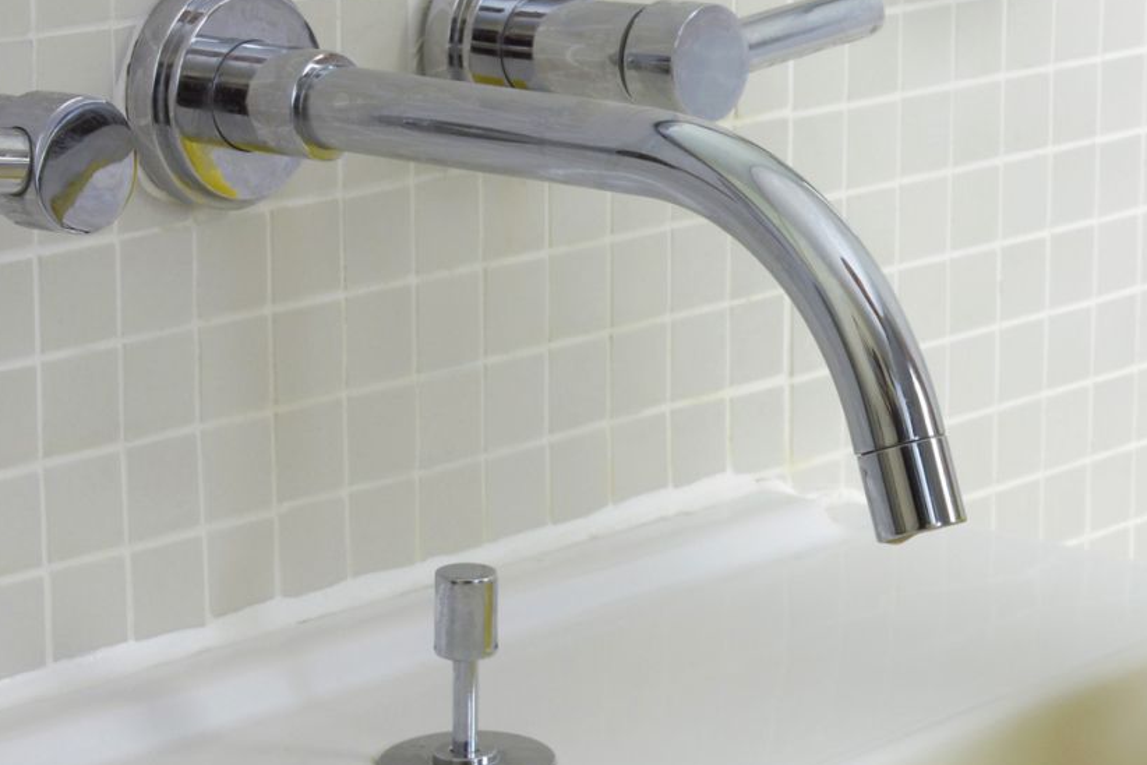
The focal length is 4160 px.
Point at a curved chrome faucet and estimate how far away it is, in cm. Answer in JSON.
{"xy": [324, 108], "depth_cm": 85.4}
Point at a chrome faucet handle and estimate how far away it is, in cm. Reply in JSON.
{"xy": [616, 42], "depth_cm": 89.5}
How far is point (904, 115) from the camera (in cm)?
106.4
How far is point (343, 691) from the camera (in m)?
0.94
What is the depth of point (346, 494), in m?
0.95
